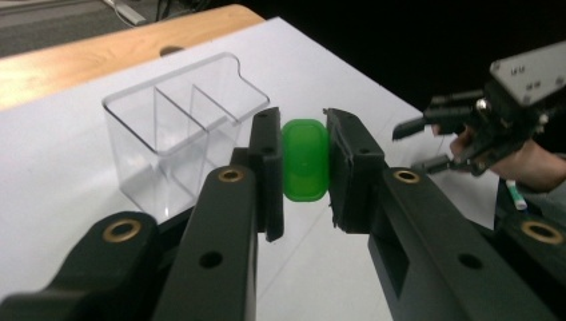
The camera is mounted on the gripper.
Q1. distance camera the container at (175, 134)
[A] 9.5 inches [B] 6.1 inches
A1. A

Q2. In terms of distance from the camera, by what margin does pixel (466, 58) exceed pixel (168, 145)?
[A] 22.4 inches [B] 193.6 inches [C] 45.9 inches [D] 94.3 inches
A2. A

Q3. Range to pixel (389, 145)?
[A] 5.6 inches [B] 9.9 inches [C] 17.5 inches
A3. C

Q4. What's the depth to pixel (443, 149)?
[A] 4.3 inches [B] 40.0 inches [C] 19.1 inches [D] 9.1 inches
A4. C

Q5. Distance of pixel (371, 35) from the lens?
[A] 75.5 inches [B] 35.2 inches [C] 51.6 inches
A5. B

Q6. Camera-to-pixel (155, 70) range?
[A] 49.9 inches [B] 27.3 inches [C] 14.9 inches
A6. C

